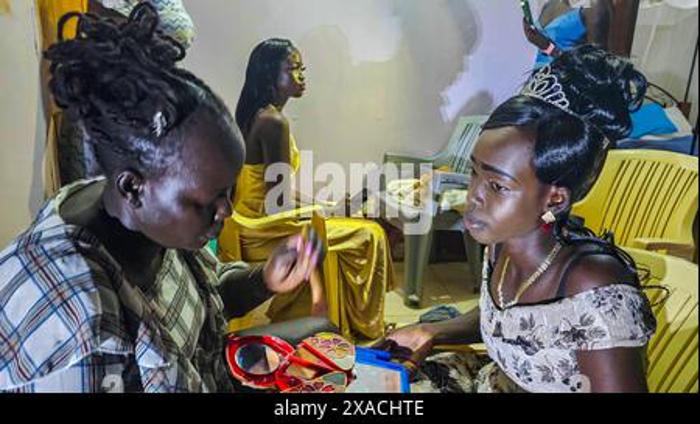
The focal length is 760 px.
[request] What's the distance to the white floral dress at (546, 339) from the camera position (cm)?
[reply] 121.1 cm
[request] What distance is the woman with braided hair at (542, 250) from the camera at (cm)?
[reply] 121.4 cm
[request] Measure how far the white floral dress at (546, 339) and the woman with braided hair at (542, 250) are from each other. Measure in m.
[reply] 0.140 m
